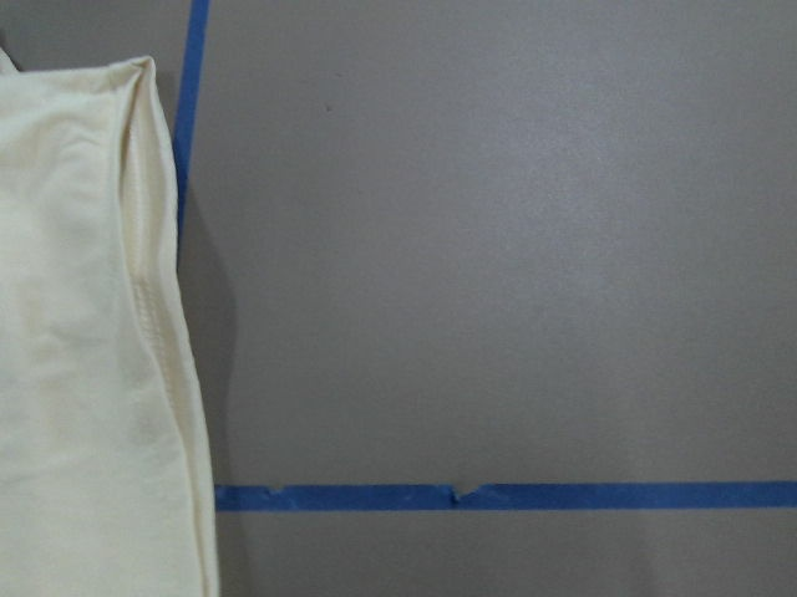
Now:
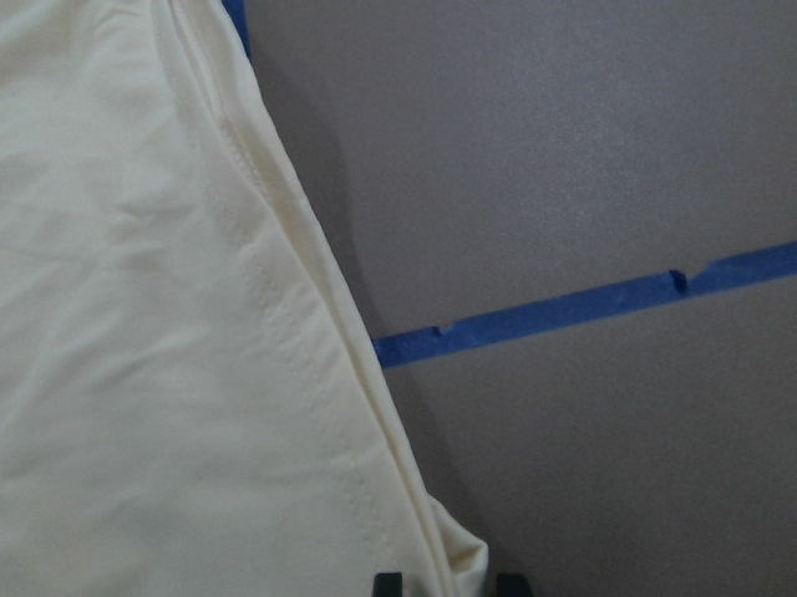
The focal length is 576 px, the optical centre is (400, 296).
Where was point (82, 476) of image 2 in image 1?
out of view
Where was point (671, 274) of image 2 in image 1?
[449, 488]
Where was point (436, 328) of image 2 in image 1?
[268, 489]
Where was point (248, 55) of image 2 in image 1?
[179, 210]
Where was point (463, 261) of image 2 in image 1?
[303, 437]
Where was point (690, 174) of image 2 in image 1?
[488, 405]
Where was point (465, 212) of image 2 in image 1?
[315, 394]
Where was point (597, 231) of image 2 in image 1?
[407, 436]
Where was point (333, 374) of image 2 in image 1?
[178, 516]
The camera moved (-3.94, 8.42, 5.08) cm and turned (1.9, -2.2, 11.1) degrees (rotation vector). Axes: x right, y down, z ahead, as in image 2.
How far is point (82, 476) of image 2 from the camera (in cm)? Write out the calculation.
In image 1: out of view, so can't triangulate
Depth: about 17.6 cm
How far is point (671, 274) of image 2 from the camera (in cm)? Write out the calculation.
In image 1: (449, 488)
Lens distortion: small
Without the rotation = (449, 488) rotated by (-1.9, 2.2, -11.1) degrees = (511, 495)
Shift in y = 495 - 274 = 221 px
Pixels from centre = 495 - 296 = 199 px
Depth = (focal length * move down - pixels from centre * move ahead) / shift = (576 * 8.42 - 199 * 5.08) / 221 = (4849.92 - 1010.92) / 221 = 3839 / 221 = 17.4 cm
